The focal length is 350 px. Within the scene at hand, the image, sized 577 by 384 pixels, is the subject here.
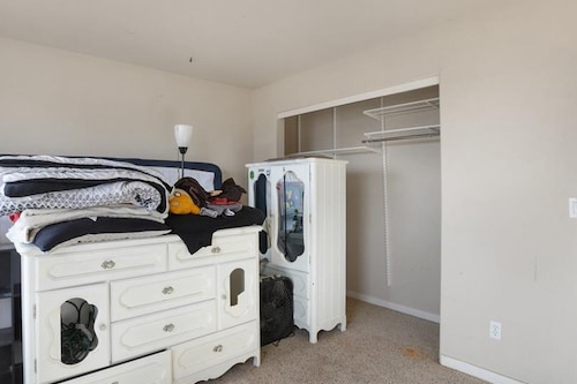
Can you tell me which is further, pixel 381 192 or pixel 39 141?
pixel 381 192

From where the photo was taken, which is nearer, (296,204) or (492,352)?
(492,352)

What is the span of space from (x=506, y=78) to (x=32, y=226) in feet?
8.92

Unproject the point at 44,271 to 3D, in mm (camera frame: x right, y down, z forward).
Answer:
(-1128, 367, 1619)

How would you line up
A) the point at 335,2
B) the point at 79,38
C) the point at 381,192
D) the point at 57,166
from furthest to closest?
the point at 381,192 > the point at 79,38 > the point at 335,2 > the point at 57,166

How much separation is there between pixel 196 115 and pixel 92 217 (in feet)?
6.54

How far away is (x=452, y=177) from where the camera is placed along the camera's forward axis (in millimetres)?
2426

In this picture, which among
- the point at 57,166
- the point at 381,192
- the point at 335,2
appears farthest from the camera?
the point at 381,192

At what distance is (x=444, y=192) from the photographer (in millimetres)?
2474

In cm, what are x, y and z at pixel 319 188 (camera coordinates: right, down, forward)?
(24, -3, 286)

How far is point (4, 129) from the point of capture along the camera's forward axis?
2525mm

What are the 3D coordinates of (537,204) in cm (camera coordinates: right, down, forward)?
(145, 7, 210)

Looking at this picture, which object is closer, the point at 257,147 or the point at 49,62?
the point at 49,62

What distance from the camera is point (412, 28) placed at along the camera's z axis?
98.7 inches

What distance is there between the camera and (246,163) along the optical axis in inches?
157

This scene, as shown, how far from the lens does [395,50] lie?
270cm

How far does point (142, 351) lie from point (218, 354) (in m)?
0.49

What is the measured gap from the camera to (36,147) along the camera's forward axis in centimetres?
266

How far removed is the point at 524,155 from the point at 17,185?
2.71 meters

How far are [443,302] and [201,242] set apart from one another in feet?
5.58

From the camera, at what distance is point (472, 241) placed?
234 cm

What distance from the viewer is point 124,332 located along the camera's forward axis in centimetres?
185

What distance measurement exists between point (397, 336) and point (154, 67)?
3176 millimetres
